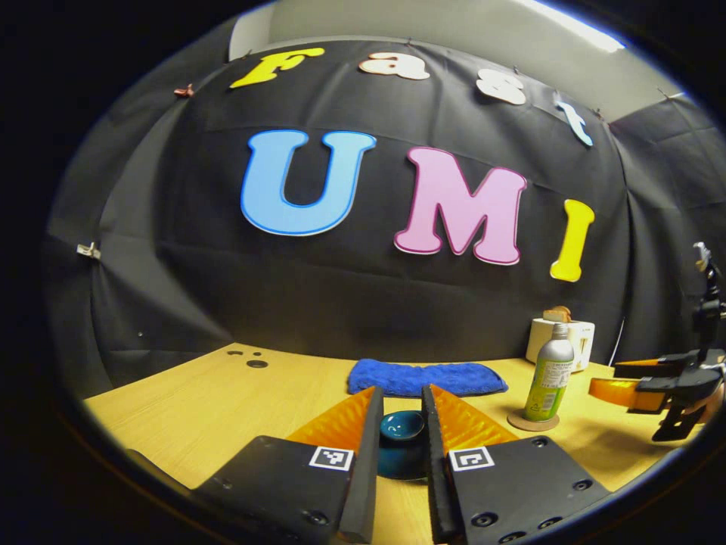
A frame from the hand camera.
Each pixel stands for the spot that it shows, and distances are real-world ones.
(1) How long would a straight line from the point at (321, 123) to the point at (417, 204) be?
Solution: 372 mm
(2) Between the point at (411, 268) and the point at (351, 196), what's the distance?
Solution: 249 mm
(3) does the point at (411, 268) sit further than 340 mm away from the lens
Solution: Yes
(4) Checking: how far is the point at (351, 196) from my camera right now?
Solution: 557 mm
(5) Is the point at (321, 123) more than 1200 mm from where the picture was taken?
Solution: No
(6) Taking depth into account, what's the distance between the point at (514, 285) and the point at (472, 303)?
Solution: 147 mm
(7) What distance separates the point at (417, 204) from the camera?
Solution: 565 mm
